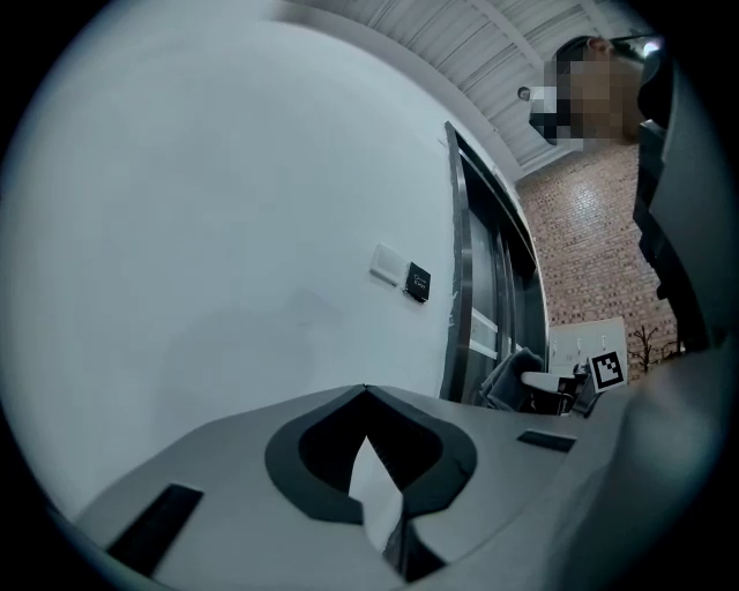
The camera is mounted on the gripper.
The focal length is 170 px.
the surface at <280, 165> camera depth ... 332 mm
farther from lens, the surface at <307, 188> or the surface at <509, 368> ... The surface at <307, 188>
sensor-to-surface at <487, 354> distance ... 912 mm
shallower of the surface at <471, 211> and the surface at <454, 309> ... The surface at <454, 309>
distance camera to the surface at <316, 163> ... 385 mm
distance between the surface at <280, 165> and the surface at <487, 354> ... 1301 mm
